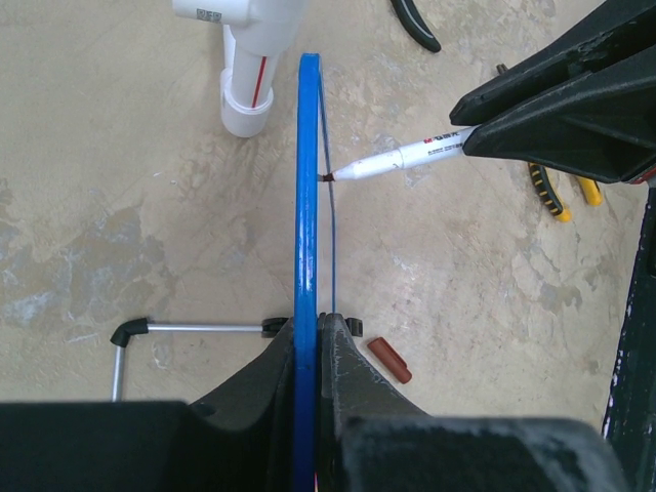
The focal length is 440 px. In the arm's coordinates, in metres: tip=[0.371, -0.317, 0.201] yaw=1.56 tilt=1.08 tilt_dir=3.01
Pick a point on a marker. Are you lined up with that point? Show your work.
Marker: pixel (441, 148)
Spot straight below the gripper: (270, 338)
Error right in the image ≈ 0.051 m
Error up in the image ≈ 0.072 m
Image right, in the arm's axes = (cos(yaw), sin(yaw)) = (cos(1.56), sin(1.56)) = (0.011, 1.000)
Image up, in the arm's axes = (-sin(yaw), cos(yaw)) = (-1.000, 0.011)
Move = error right × image right + error up × image up = 0.051 × (0.011, 1.000) + 0.072 × (-1.000, 0.011) = (-0.071, 0.052) m
Target = tip + move = (0.371, -0.317) + (-0.071, 0.052) = (0.300, -0.265) m
Distance to move = √((-0.071)² + 0.052²) = 0.088 m
Lined up (within 0.02 m)? 0.088 ≥ 0.02, so no
